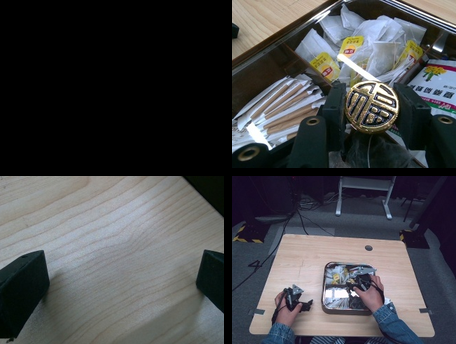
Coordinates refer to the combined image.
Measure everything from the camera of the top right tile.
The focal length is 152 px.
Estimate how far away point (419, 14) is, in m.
0.163
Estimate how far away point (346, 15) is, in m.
0.190
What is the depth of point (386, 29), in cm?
16.6
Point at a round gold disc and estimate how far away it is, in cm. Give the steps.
Location: (371, 101)
Opposite edges: (370, 133), (374, 81)
Apparent size = √((374 − 370)² + (133 − 81)²) = 52 px
True size ≈ 3.1 cm
Distance = focal length × true size / apparent size = 152 × 3.1 / 52 = 9.1 cm
